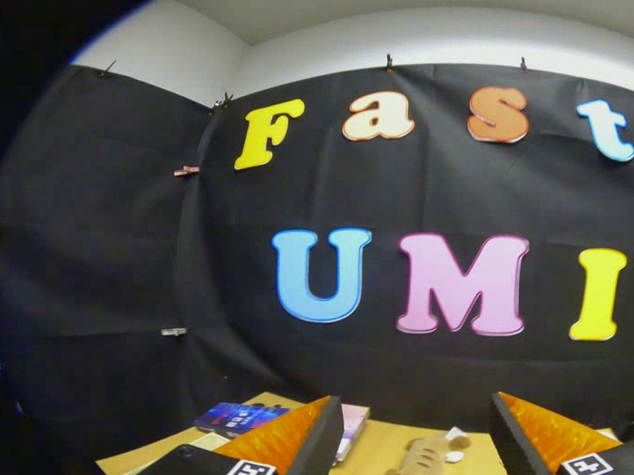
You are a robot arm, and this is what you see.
Of the point at [631, 295] and the small tan shoe at [419, 468], which has the smaller depth?
The small tan shoe at [419, 468]

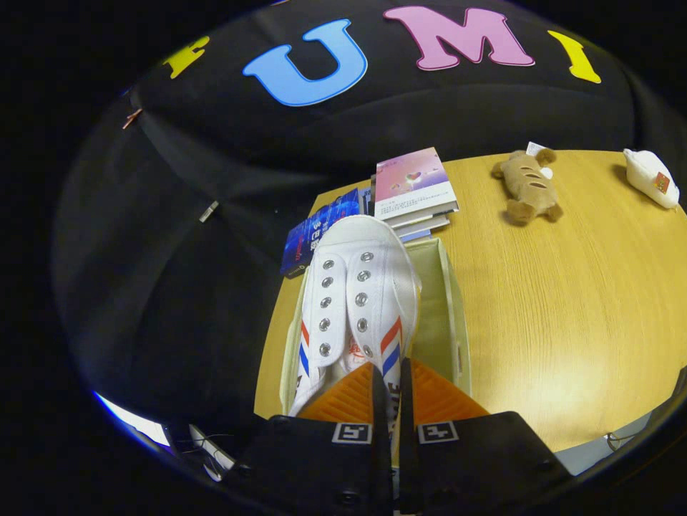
Of the point at [564, 284] and the brown soft toy at [527, 188], which has the smaller depth?
The point at [564, 284]

